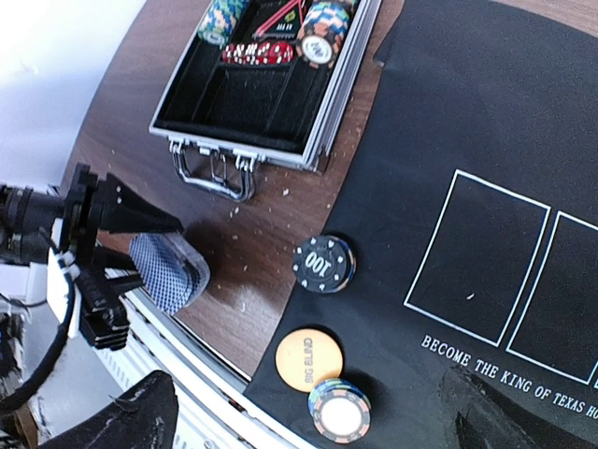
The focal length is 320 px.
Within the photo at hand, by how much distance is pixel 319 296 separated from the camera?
0.736ft

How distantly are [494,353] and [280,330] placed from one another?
0.502ft

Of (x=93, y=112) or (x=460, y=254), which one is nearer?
(x=460, y=254)

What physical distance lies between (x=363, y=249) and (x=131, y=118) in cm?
37.9

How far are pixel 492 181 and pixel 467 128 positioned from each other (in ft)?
0.134

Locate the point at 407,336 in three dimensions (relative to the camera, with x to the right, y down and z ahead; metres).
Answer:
(0.069, 0.075, 0.193)

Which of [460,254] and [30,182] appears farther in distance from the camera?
[30,182]

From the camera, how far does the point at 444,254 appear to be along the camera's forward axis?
0.629ft

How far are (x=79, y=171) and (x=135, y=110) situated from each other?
242 millimetres

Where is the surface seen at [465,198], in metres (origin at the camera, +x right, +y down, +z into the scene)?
(0.106, -0.015, 0.190)

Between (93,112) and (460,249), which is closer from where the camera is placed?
(460,249)

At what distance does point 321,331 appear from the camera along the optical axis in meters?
0.215

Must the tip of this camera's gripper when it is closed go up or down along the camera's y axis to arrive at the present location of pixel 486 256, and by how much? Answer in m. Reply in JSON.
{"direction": "up", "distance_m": 0.033}

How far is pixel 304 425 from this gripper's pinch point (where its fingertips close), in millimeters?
153

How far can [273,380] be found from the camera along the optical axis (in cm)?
22.0

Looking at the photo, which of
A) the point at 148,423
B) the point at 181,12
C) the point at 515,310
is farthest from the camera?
the point at 181,12

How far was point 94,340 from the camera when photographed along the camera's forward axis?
140 millimetres

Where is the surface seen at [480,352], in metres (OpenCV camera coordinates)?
(0.113, 0.083, 0.170)

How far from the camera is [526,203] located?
0.171 meters

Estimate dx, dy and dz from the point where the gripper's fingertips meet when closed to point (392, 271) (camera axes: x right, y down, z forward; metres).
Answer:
(0.058, -0.022, 0.113)

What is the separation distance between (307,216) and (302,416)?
155 mm

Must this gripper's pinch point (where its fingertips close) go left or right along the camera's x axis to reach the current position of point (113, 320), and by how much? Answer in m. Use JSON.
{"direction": "left", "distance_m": 0.107}

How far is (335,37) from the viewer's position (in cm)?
22.1

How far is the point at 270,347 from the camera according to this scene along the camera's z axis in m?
0.226

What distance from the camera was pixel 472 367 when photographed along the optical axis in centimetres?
17.0

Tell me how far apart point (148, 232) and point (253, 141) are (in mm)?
108

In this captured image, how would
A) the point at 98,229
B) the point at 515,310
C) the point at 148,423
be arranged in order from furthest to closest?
the point at 98,229
the point at 515,310
the point at 148,423
